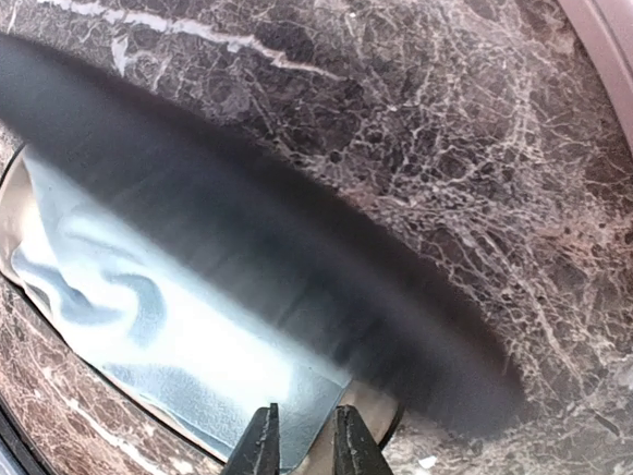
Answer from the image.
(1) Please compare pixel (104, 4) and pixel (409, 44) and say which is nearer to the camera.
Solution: pixel (409, 44)
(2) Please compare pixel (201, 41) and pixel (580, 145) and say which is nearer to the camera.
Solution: pixel (580, 145)
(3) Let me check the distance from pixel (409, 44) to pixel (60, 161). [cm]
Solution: 12.4 cm
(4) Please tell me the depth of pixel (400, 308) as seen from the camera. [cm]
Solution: 9.8 cm
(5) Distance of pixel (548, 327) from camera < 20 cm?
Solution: yes
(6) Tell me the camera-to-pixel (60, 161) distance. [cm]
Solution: 11.1 cm
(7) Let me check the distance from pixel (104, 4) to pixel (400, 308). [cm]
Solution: 16.5 cm
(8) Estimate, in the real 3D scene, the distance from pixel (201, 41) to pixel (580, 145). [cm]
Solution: 12.5 cm
